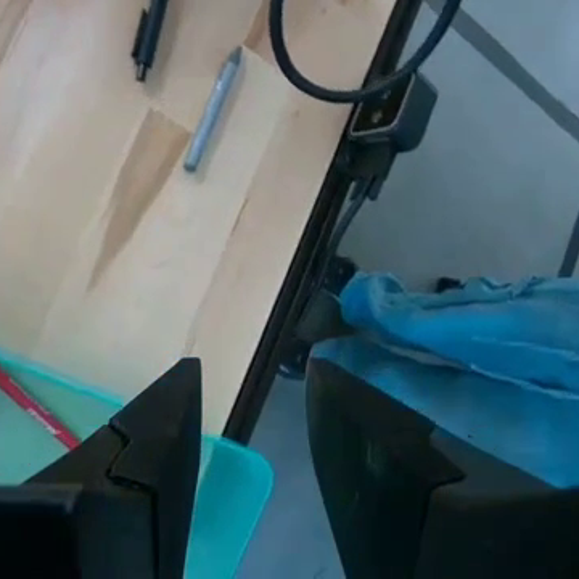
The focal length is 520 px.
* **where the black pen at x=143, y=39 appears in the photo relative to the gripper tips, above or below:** Above
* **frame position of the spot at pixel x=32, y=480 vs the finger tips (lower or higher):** Lower
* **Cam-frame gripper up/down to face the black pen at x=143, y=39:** Up
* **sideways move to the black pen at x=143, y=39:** 2 inches left
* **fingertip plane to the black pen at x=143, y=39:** 10 inches
